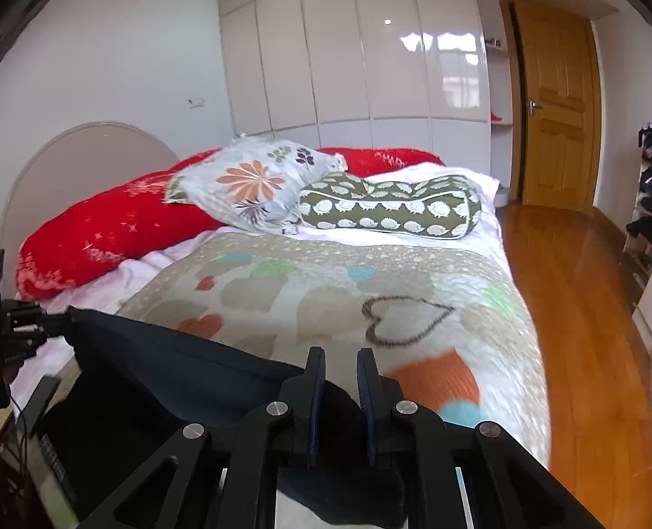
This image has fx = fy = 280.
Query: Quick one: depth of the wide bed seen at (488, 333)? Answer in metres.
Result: About 0.3 m
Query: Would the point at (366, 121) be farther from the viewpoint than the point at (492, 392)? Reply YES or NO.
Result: YES
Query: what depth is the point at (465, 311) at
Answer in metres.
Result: About 0.3 m
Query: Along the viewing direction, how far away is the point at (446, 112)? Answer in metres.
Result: About 1.6 m
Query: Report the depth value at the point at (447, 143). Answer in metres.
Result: About 1.7 m
